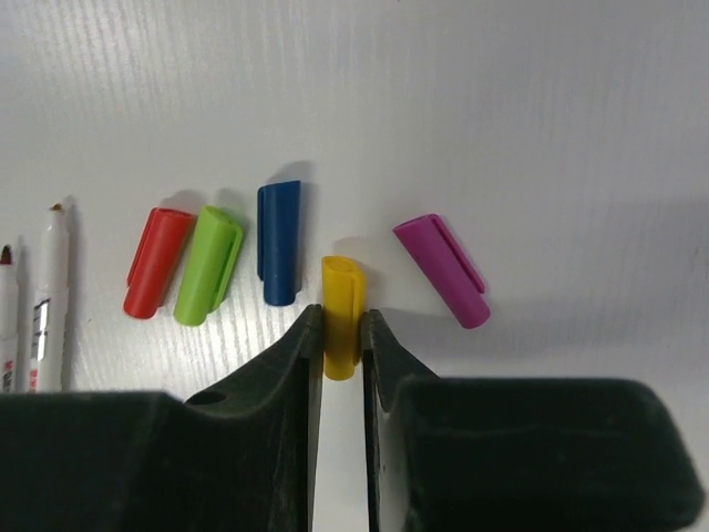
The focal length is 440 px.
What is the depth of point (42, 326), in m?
0.155
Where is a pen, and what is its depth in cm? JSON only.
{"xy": [52, 279], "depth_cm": 15.2}
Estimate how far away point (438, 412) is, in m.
0.032
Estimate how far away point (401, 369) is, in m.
0.089
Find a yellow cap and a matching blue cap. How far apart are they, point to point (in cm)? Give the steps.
Yellow cap: pixel (343, 277), depth ≈ 14.0 cm
Matching blue cap: pixel (279, 198), depth ≈ 13.5 cm
Difference across the image ≈ 3.2 cm
Depth difference = 14.0 − 13.5 = 0.5 cm
Distance = √(difference across the image² + depth difference²) = √(3.2² + 0.5²) = 3.2 cm
